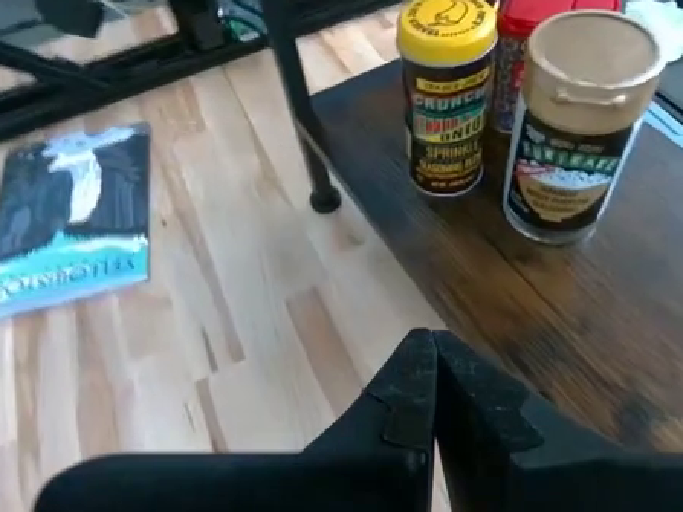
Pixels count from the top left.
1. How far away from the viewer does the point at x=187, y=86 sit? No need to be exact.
~62 cm
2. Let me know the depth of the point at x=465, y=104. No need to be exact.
~25 cm
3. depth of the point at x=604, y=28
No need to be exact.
~22 cm
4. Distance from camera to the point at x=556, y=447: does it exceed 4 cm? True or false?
True
